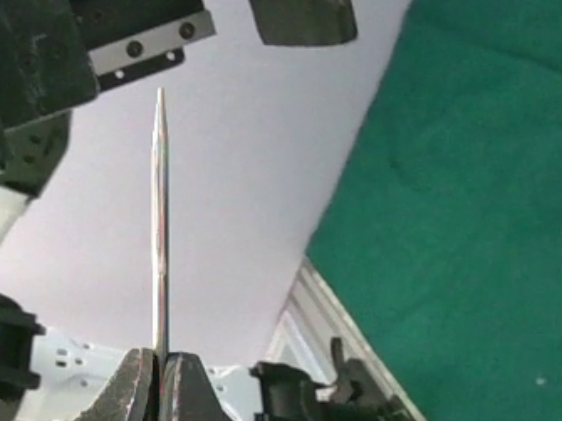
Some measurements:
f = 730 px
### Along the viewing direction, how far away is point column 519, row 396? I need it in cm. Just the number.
54.6

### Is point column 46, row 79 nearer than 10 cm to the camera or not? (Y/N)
N

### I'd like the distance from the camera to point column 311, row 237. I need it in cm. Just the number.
93.6

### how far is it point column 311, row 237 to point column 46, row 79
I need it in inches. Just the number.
28.0

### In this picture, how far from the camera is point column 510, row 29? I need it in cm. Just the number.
67.0

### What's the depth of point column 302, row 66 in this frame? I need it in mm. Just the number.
850

